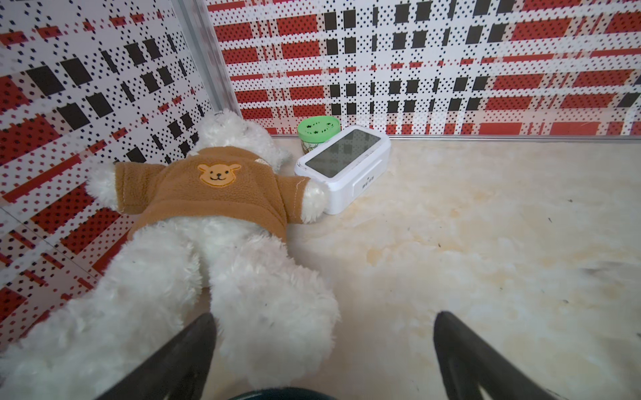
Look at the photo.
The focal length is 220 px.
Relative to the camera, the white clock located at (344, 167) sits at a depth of 0.29 metres.
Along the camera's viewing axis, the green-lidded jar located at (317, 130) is 0.37 metres out.
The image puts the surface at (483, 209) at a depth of 0.27 metres.
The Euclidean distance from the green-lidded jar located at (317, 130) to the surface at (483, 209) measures 0.25 metres.
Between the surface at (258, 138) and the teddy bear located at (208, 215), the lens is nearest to the teddy bear located at (208, 215).
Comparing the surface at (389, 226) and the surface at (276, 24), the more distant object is the surface at (276, 24).
